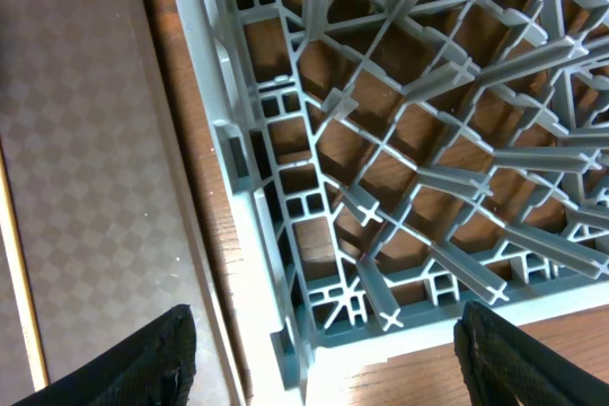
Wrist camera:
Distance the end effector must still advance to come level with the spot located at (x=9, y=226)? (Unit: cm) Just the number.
14.6
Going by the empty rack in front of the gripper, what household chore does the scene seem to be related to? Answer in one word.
Dishwashing
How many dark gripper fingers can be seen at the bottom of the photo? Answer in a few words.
Two gripper fingers
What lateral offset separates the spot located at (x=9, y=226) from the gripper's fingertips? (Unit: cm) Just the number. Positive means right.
-21.5
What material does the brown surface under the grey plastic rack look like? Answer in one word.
Wood
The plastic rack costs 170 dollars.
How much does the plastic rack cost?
The plastic rack costs 170 dollars.
